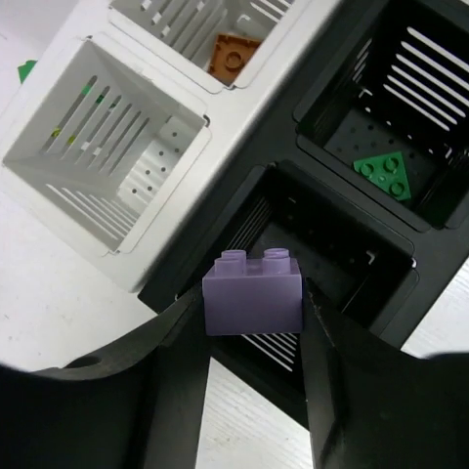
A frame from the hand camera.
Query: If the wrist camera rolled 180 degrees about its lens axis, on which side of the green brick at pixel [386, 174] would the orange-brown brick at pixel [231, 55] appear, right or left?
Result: right
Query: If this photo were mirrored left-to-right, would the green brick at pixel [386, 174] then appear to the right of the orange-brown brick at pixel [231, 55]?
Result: no
